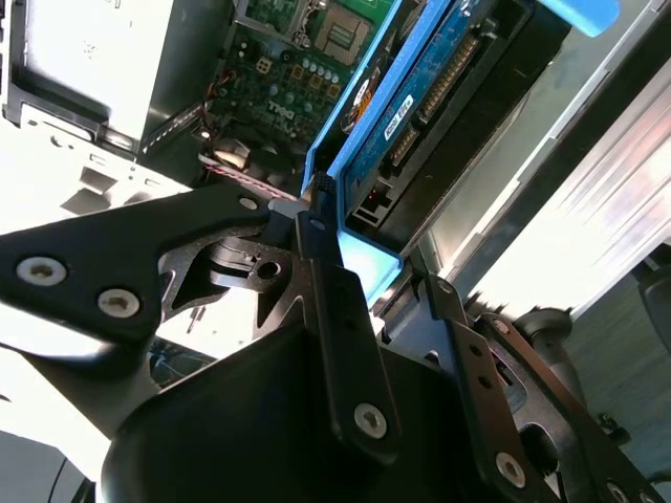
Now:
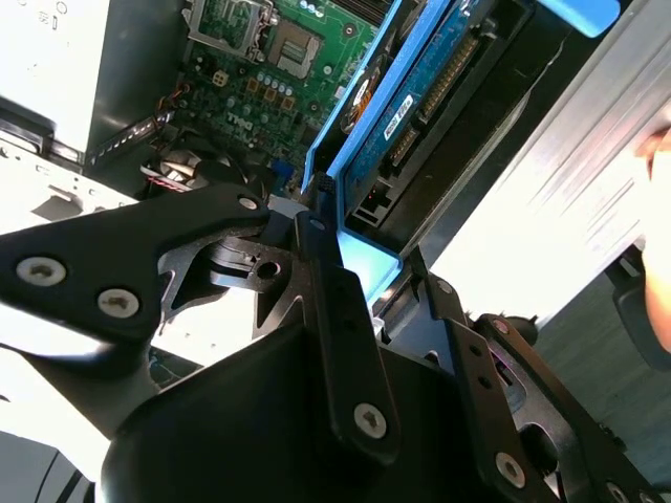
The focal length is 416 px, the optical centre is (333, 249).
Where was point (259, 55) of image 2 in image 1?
[305, 40]
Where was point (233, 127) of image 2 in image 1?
[274, 116]
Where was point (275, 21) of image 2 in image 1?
[323, 5]
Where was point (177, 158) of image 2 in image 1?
[225, 147]
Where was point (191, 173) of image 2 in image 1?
[242, 162]
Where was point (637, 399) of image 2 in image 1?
[641, 390]
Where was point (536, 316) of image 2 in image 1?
[571, 308]
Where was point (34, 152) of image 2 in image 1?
[88, 140]
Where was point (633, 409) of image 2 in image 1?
[637, 399]
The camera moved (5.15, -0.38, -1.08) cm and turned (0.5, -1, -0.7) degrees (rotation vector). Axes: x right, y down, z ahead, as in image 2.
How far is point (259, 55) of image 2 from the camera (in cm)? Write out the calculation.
Match in image 1: (305, 40)
Lens distortion: small
Corrected for the turn = (305, 40) rotated by (-0.5, 1, 0.7) degrees = (315, 44)
Parallax in x = 315 - 259 = 56 px
Pixels from centre = 315 - 333 = -18 px
Depth = (focal length × move right - pixels from centre × move ahead) / parallax = (416 × 5.15 - (-18) × (-1.08)) / 56 = (2142.4 - 19.44) / 56 = 2122.96 / 56 = 37.9 cm
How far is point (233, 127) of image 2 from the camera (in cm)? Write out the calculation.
Match in image 1: (274, 116)
Lens distortion: small
Corrected for the turn = (274, 116) rotated by (-0.5, 1, 0.7) degrees = (283, 120)
Parallax in x = 283 - 233 = 50 px
Pixels from centre = 283 - 333 = -50 px
Depth = (focal length × move right - pixels from centre × move ahead) / parallax = (416 × 5.15 - (-50) × (-1.08)) / 50 = (2142.4 - 54) / 50 = 2088.4 / 50 = 41.8 cm
